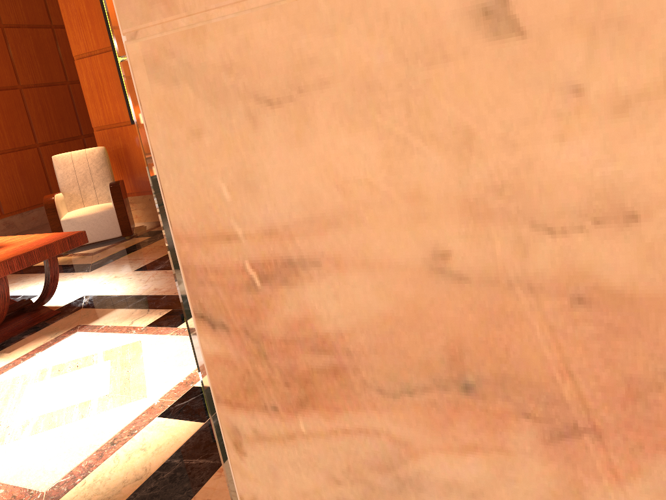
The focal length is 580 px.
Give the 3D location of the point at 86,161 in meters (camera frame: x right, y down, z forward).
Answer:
(-2.61, -0.70, 6.10)

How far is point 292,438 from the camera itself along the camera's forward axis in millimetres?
303

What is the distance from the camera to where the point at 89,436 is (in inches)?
89.7

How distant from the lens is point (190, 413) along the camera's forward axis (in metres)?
2.31

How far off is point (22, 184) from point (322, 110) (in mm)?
8643

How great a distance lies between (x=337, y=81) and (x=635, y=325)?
0.49ft

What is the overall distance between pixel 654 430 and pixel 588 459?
0.10 ft

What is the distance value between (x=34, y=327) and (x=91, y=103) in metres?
3.57

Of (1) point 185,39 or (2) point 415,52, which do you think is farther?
(1) point 185,39

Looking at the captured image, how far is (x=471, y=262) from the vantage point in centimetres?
23

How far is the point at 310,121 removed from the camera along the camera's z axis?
0.80 ft

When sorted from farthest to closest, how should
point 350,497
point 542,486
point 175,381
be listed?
1. point 175,381
2. point 350,497
3. point 542,486

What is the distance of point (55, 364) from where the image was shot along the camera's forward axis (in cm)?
306

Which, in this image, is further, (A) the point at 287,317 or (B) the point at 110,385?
(B) the point at 110,385

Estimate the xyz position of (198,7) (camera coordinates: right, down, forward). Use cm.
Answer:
(-6, -10, 25)

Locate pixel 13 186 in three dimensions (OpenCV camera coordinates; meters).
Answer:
(-4.24, -0.54, 7.67)

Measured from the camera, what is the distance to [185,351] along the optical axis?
292cm

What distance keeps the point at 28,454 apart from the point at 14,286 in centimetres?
306

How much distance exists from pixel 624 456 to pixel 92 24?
22.8 ft

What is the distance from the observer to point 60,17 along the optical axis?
27.8 feet

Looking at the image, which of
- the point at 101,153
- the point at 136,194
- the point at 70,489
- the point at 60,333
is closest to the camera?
the point at 70,489

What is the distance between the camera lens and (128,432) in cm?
225

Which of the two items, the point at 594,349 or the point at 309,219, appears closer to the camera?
the point at 594,349
